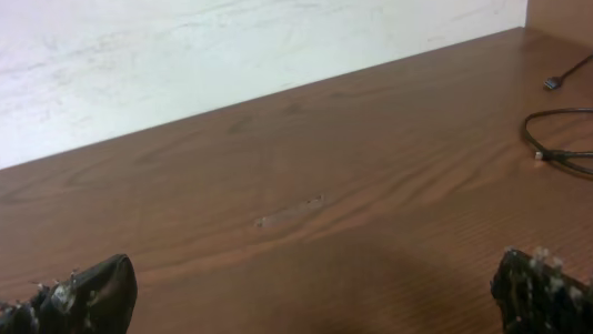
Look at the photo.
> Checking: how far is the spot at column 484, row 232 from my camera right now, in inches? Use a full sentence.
In this image, the depth of the spot at column 484, row 232 is roughly 11.7 inches.
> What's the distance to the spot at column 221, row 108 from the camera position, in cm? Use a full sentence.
The distance from the camera to the spot at column 221, row 108 is 61.5 centimeters.
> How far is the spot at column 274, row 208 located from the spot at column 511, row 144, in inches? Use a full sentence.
distance from the spot at column 274, row 208 to the spot at column 511, row 144 is roughly 10.4 inches
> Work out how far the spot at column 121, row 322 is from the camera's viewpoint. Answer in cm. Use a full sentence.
From where the picture was taken, the spot at column 121, row 322 is about 9.0 centimeters away.
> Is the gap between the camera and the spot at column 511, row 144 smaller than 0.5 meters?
yes
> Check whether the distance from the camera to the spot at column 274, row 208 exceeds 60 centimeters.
no
